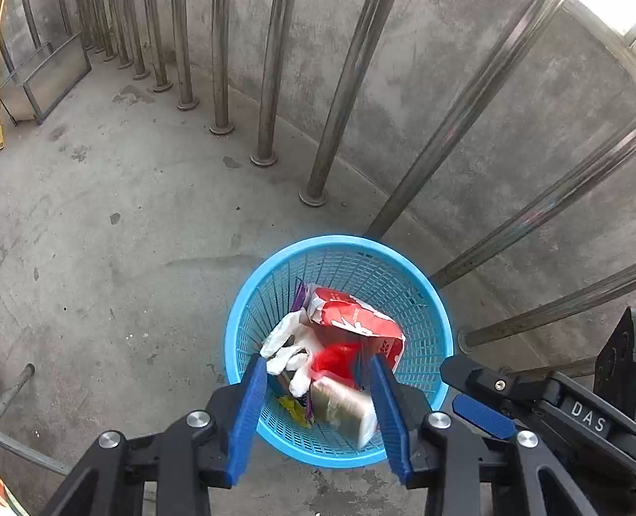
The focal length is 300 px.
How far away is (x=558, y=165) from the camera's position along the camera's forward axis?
12.21 inches

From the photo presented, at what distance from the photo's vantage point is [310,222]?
0.617 metres

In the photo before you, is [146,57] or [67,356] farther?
[146,57]

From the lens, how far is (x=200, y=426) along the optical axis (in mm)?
67

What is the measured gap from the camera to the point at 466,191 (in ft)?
1.515

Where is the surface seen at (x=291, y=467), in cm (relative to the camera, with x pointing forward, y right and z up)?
(42.7, -4.4, -35.0)

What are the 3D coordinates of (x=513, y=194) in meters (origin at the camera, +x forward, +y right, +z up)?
(0.397, 0.300, 0.106)

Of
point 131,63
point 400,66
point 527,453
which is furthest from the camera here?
point 131,63

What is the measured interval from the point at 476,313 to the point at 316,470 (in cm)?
43.7

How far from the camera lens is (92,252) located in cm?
50.0

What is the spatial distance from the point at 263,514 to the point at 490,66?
0.693 meters

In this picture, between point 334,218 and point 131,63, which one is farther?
point 131,63

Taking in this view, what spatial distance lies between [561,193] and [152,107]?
0.905m

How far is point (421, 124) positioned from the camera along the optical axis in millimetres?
432

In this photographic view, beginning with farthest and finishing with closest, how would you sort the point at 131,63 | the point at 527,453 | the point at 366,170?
the point at 131,63 > the point at 366,170 > the point at 527,453

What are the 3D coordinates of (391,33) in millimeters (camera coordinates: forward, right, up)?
(344, 104, 325)

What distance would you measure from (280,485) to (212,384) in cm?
21.3

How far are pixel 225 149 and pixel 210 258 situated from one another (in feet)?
0.894

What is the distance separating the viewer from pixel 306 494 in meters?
0.411

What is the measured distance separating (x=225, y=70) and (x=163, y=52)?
0.310 metres

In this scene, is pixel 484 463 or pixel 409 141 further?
pixel 409 141

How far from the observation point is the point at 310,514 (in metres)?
0.396

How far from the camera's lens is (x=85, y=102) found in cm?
66.4
